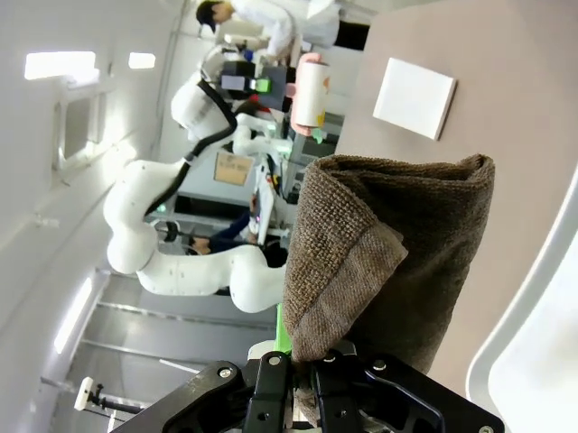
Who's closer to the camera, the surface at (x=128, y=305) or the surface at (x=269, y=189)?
surface at (x=269, y=189)
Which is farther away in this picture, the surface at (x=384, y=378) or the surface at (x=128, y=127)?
surface at (x=128, y=127)
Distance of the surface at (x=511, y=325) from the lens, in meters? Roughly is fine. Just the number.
0.3
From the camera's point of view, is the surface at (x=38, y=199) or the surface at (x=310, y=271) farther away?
surface at (x=38, y=199)
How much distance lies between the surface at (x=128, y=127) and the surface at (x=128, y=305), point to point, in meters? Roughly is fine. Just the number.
2.2
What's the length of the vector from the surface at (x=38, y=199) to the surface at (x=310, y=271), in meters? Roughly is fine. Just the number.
2.7
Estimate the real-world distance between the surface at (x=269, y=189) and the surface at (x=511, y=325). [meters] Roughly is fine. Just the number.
2.2
